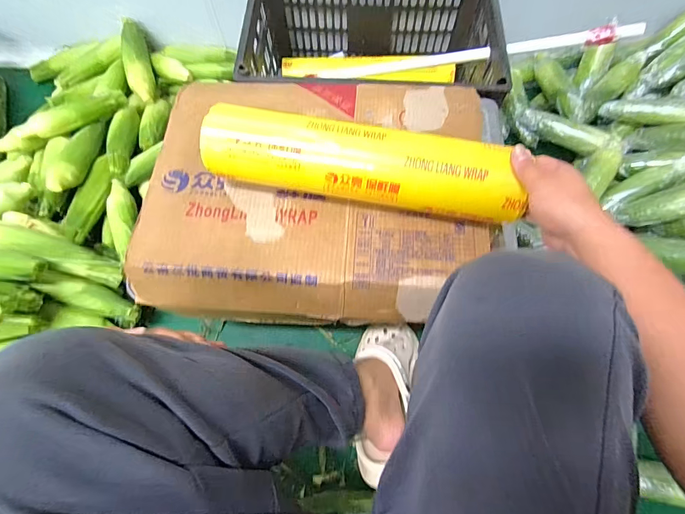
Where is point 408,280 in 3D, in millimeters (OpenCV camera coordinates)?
(87, 31, 487)

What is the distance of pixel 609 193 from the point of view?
0.76 metres

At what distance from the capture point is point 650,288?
0.31m

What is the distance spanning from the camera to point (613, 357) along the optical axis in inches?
9.31

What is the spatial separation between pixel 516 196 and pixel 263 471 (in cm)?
40.4

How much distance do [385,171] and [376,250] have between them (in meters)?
0.11

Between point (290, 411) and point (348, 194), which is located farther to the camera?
point (348, 194)

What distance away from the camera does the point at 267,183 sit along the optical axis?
1.595 ft

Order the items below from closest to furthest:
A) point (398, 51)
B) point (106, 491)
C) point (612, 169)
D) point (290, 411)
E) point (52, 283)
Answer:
point (106, 491)
point (290, 411)
point (52, 283)
point (612, 169)
point (398, 51)

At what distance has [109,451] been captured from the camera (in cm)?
24.0

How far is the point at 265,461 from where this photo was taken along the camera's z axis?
13.25 inches

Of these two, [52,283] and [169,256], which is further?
[52,283]

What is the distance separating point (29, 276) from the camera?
0.58 metres

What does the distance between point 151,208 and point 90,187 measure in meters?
0.35

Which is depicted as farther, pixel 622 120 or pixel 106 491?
pixel 622 120

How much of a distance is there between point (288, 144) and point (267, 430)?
1.066ft

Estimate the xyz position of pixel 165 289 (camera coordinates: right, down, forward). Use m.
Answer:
(-0.246, 0.045, 0.509)

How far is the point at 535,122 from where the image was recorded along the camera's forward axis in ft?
2.78

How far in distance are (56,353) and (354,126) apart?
1.239 feet

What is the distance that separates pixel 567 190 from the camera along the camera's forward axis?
38.3 cm

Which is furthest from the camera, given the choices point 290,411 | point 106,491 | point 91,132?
point 91,132

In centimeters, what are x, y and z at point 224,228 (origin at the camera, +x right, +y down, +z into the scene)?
(-16.5, -4.0, 51.5)

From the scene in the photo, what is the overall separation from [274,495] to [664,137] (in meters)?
0.95
